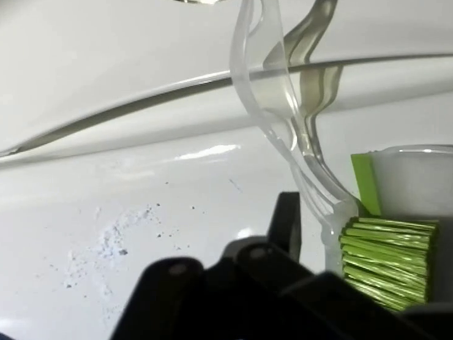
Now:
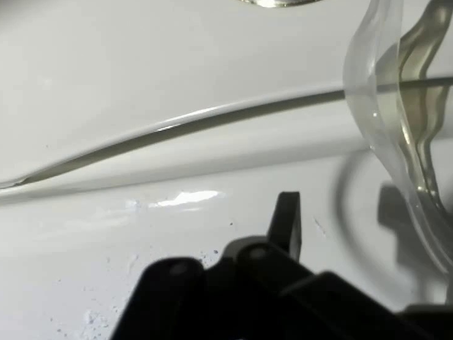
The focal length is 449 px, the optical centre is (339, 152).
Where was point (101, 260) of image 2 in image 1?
[74, 211]
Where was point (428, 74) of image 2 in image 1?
[311, 59]
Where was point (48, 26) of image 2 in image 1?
[24, 24]
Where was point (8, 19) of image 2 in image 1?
out of view
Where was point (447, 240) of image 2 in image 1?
[332, 194]
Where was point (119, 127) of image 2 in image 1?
[79, 107]
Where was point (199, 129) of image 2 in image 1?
[146, 107]
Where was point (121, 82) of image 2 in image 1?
[80, 70]
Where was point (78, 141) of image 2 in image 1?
[50, 119]
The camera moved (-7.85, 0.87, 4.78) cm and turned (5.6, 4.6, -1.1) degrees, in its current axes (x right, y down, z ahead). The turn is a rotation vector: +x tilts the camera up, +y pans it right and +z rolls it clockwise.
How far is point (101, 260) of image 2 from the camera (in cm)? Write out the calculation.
Match in image 1: (74, 211)
Lens distortion: small
Without the rotation = (74, 211) rotated by (-5.6, -4.6, 1.1) degrees = (16, 255)
Shift in x = 16 - 101 = -85 px
Pixels from centre = 16 - 339 = -323 px
Depth = (focal length · move right - pixels from centre · move ahead) / shift = (449 · (-7.85) - (-323) · 4.78) / (-85) = (-3524.65 - (-1543.94)) / (-85) = -1980.71 / (-85) = 23.3 cm
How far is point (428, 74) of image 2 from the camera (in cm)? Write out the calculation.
Match in image 1: (311, 59)
Lens distortion: small
Without the rotation = (311, 59) rotated by (-5.6, -4.6, 1.1) degrees = (277, 103)
Shift in x = 277 - 428 = -151 px
Pixels from centre = 277 - 339 = -62 px
Depth = (focal length · move right - pixels from centre · move ahead) / shift = (449 · (-7.85) - (-62) · 4.78) / (-151) = (-3524.65 - (-296.36)) / (-151) = -3228.29 / (-151) = 21.4 cm
